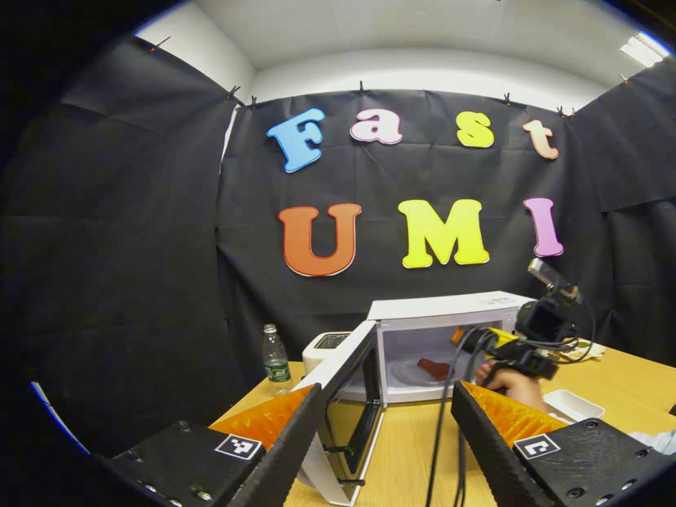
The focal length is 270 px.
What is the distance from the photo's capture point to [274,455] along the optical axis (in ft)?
0.216

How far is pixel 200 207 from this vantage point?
2.873 ft

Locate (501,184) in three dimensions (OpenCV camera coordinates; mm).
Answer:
(658, -348, 887)

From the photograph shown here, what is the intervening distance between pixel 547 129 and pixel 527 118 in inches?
4.99

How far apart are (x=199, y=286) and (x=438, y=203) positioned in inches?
37.42

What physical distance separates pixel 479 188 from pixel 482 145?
0.838ft

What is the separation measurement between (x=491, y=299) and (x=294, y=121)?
1.135 metres

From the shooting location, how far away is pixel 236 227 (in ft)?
3.120

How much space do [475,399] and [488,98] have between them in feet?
4.797

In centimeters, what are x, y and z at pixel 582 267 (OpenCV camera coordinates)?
(102.1, 4.6, 73.7)

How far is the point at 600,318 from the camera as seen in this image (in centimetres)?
66.1

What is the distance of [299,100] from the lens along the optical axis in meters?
1.067

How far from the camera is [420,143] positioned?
0.966 meters

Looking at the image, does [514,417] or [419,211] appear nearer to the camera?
[514,417]

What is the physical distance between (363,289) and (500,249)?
1.800 ft

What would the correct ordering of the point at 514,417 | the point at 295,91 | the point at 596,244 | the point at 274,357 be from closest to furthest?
the point at 514,417 → the point at 274,357 → the point at 596,244 → the point at 295,91

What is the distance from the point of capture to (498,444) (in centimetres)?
5.8

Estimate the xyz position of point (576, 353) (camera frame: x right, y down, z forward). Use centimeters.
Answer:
(66.3, 31.9, 44.9)

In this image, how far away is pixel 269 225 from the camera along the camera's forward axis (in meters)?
0.964

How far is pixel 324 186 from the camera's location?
98.8cm

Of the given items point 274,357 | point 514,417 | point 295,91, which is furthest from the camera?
point 295,91

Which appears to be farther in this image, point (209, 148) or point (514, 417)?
point (209, 148)

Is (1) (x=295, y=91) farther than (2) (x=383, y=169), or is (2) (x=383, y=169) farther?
(1) (x=295, y=91)
